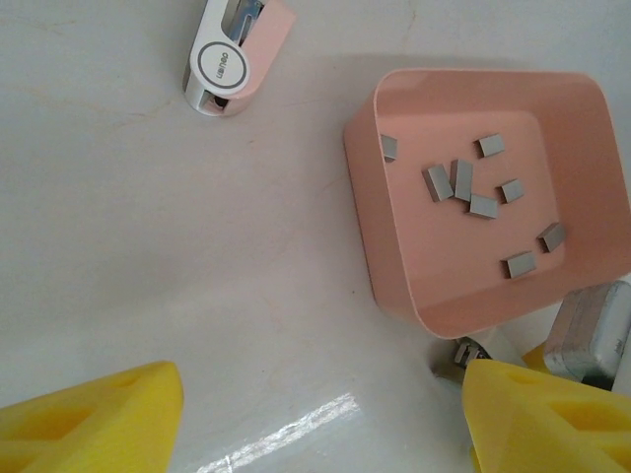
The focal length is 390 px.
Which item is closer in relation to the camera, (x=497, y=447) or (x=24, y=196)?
(x=497, y=447)

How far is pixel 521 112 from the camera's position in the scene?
0.274 m

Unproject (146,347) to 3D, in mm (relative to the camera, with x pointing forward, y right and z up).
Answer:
(168, -74, -49)

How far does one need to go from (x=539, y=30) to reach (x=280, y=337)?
0.302 metres

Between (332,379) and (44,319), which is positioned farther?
(332,379)

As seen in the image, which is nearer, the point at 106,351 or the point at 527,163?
the point at 106,351

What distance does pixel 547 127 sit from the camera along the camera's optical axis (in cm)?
27.7

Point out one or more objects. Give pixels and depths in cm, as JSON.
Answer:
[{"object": "staples", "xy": [462, 182], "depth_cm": 24.0}, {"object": "tray", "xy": [376, 227], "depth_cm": 19.2}]

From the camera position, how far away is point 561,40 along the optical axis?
305 millimetres

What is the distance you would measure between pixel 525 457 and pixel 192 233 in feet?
0.500

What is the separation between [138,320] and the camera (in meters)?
0.167

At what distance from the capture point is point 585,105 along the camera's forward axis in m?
0.254

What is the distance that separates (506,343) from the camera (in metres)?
0.242

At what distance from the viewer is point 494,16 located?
0.277 m

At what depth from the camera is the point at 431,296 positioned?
8.97 inches

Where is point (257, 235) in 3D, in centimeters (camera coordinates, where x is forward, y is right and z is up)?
(19.2, -2.9, 0.0)

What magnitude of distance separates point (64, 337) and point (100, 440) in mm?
116

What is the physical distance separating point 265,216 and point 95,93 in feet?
0.306
